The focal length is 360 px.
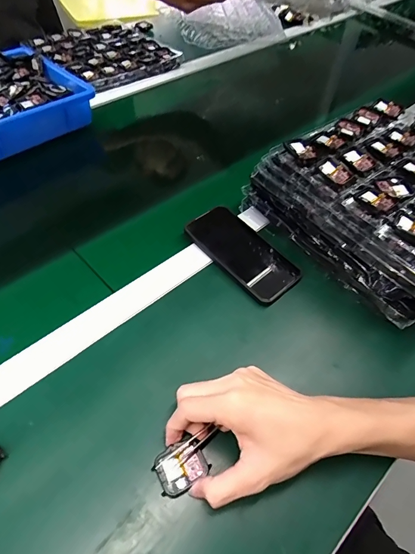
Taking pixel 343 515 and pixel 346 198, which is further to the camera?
pixel 346 198

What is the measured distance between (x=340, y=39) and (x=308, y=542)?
1.47m

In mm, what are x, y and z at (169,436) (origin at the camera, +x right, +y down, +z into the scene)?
(-36, 147, 337)

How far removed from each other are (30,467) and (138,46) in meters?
0.88

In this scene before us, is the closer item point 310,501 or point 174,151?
point 310,501

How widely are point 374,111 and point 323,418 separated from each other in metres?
0.46

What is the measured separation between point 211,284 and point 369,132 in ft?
1.01

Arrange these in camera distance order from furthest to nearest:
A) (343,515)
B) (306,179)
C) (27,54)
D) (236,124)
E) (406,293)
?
(236,124), (27,54), (306,179), (406,293), (343,515)

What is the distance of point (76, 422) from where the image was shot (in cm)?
45.3

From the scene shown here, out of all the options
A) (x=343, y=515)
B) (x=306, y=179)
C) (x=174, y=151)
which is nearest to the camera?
(x=343, y=515)

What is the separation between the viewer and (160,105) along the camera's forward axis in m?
1.51

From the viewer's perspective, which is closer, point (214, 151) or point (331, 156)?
point (331, 156)

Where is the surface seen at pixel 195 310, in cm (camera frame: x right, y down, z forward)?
(-1.5, 4.3, 46.2)

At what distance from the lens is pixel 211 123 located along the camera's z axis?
3.146ft

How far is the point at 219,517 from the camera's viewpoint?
1.041 ft

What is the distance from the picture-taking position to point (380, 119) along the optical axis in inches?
21.27

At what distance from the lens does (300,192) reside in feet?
1.52

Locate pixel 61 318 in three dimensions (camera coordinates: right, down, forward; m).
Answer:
(-0.184, 0.052, 0.457)

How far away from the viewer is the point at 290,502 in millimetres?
324

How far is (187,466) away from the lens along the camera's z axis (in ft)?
1.09

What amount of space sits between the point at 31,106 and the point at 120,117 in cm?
112.1

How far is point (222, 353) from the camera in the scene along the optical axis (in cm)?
46.2

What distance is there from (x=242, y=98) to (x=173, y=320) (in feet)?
3.36
